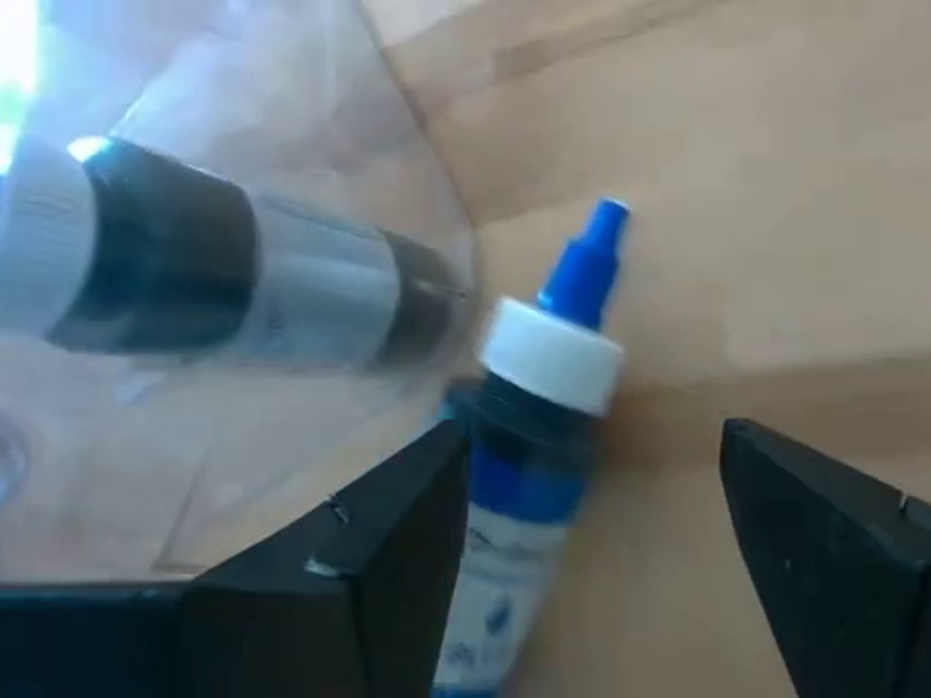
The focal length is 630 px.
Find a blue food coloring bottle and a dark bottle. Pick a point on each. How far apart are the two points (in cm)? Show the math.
Blue food coloring bottle: pixel (522, 456), depth ≈ 11.9 cm
Dark bottle: pixel (224, 272), depth ≈ 10.9 cm
Gap across the image ≈ 6.1 cm
Depth gap = 11.9 - 10.9 = 1.0 cm
Distance = √(gap across the image² + depth gap²) = √(6.1² + 1.0²) = 6.2 cm
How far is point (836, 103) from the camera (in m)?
0.13
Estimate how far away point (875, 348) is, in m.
0.12
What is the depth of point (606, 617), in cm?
13.9
